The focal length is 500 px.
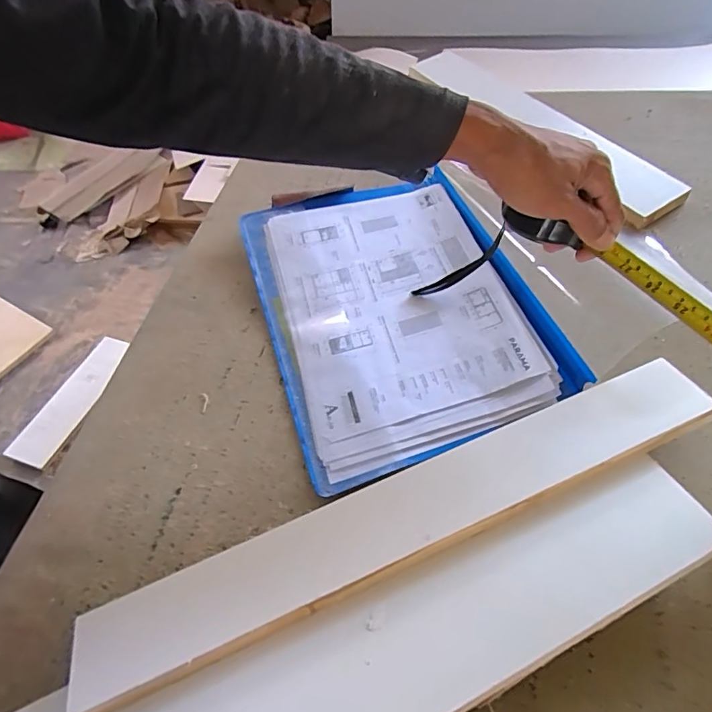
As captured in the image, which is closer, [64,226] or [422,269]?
[422,269]

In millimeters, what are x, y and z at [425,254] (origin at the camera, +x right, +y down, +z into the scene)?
(81, -117, 552)

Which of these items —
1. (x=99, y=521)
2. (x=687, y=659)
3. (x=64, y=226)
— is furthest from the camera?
(x=64, y=226)

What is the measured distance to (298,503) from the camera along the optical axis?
426 mm

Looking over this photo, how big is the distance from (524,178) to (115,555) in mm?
424

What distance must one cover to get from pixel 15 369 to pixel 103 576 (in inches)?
57.91

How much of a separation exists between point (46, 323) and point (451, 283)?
5.290 ft

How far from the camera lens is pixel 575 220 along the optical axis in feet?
1.15

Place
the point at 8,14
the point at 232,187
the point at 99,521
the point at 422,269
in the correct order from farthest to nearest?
the point at 232,187
the point at 422,269
the point at 99,521
the point at 8,14

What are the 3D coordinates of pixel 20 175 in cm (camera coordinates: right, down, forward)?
(-141.2, -78.3, 222.7)

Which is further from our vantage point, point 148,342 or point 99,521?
point 148,342

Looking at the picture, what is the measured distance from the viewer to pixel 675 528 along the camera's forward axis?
33.2cm

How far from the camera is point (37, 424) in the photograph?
1.44m

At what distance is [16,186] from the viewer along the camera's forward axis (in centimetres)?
219.4

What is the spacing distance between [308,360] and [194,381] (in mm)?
113

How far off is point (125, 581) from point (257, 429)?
148 mm

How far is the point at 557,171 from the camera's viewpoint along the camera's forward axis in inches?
13.04

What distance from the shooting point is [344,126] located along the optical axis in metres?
0.34

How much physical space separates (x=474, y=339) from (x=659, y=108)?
1.556 ft

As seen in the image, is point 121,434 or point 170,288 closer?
point 121,434

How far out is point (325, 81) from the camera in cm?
32.8

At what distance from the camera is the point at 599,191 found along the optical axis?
35.0 centimetres

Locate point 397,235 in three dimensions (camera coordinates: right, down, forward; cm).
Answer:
(5.2, -14.4, 57.6)
